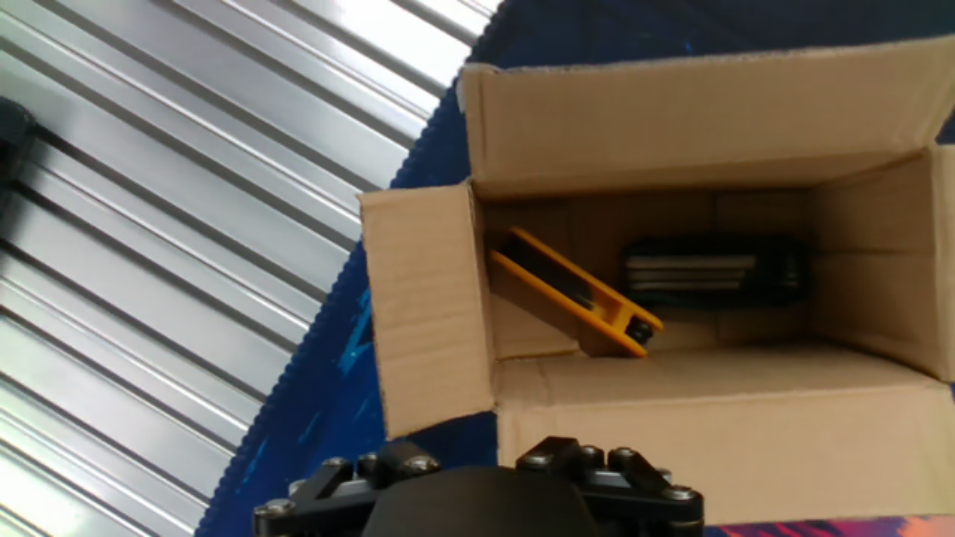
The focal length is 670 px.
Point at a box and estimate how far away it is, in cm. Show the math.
Location: (784, 402)
Endpoints: (655, 61), (673, 472)
Size in pixels = sqrt((673 - 655)**2 + (472 - 61)**2) = 411 px
Real size ~ 17.0 cm
Distance from the camera = focal length * real size / size in pixels = 670 * 17.0 / 411 = 27.7 cm
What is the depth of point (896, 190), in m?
0.33
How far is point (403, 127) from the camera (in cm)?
45.0
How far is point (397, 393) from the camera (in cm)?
27.7
